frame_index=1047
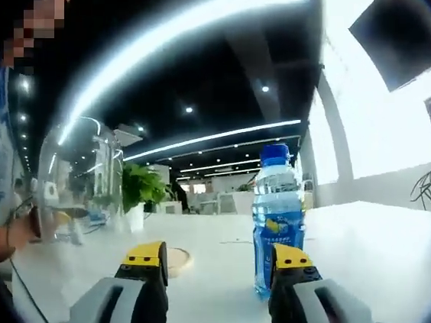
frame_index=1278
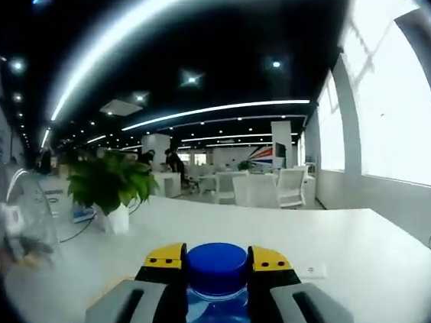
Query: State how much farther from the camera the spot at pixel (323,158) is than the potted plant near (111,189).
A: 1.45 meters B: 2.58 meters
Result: B
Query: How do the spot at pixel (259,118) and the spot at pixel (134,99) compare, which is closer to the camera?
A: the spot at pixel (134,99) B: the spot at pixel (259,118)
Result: A
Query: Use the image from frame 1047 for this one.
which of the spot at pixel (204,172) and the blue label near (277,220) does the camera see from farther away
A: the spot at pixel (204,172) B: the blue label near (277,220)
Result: A
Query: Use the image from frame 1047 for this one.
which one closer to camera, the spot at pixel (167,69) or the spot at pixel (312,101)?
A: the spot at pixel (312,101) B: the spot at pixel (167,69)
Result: B
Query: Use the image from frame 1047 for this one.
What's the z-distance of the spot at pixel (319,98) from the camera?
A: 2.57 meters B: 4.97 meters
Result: A
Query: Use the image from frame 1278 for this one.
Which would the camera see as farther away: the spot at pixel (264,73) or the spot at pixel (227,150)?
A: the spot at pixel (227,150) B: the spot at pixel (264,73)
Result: A
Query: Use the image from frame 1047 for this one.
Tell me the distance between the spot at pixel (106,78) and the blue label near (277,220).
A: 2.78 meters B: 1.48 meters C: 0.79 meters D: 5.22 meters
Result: A
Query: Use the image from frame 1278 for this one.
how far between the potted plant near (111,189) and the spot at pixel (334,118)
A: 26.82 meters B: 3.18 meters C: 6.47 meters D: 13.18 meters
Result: B
